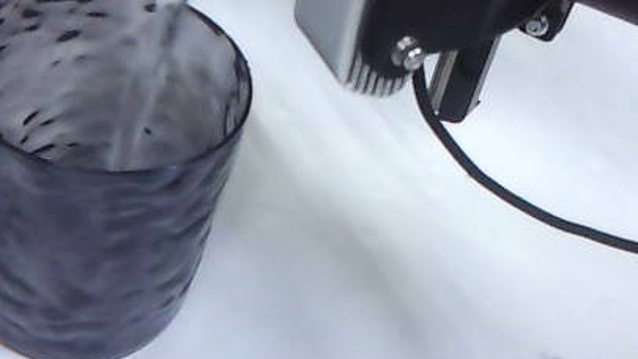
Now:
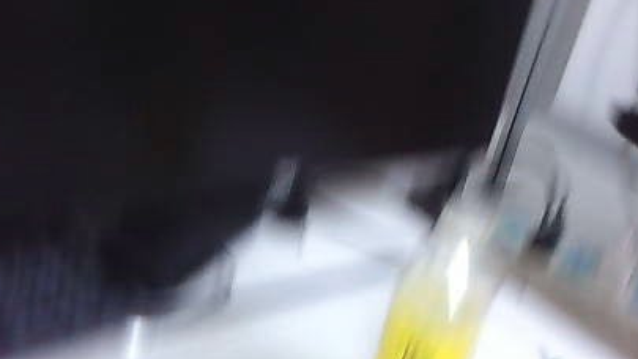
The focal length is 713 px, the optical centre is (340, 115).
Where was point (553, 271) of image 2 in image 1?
out of view
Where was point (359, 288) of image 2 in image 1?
out of view
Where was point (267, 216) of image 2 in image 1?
out of view
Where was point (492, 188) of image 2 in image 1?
out of view
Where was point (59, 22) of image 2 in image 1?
out of view
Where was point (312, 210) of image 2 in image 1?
out of view
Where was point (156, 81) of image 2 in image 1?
out of view
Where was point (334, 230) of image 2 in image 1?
out of view
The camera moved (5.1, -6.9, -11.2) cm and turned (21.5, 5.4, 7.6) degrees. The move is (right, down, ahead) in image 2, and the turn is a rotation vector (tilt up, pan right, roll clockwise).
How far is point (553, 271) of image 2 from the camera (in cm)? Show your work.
Match in image 1: out of view, so can't triangulate
Depth by eye: about 79.4 cm
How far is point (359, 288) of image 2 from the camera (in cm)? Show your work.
Match in image 1: out of view, so can't triangulate
Depth by eye: about 63.1 cm
